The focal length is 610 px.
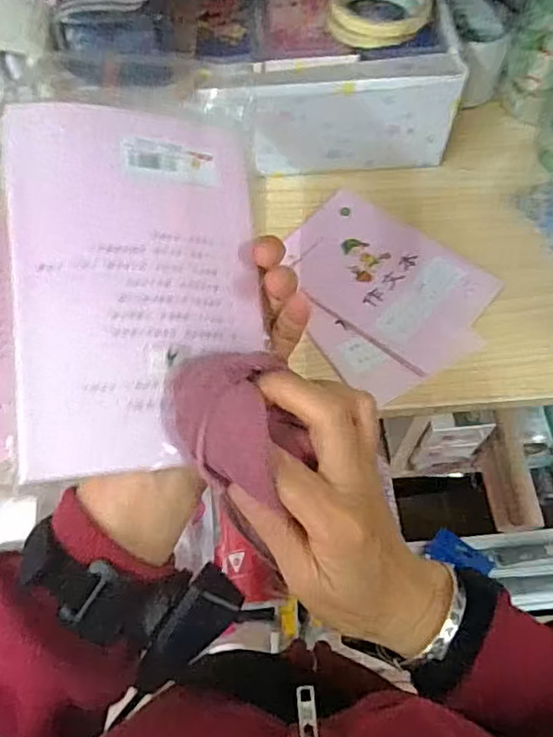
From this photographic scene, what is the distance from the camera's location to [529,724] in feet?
1.033

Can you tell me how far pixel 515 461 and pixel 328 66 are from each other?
1.462ft

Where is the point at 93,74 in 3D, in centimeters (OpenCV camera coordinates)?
(-15.7, -25.3, 52.5)

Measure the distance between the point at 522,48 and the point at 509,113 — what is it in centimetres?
6.9

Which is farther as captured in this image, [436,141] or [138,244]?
[436,141]

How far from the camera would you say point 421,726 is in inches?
9.93

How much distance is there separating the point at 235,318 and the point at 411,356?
25.2 centimetres

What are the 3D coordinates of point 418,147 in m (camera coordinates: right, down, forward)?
(0.144, -0.224, 0.627)

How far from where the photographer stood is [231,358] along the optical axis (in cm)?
27.9

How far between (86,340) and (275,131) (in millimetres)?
382

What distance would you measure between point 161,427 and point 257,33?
0.468m

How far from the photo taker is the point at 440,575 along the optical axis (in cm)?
32.5

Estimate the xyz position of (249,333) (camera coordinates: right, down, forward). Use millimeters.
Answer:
(-14, -18, 323)

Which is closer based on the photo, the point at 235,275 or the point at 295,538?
the point at 295,538

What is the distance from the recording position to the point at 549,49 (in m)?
0.613

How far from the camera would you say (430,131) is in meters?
0.606

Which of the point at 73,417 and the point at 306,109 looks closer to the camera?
the point at 73,417

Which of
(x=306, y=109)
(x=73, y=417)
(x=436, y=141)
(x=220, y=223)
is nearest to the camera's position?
(x=73, y=417)

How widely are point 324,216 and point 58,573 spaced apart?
0.427m

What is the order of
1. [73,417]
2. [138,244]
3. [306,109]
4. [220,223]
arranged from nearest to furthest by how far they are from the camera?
[73,417] < [138,244] < [220,223] < [306,109]

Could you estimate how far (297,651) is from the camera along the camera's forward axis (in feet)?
1.374

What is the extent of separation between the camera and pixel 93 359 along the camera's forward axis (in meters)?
0.277

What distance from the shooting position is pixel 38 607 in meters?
0.291
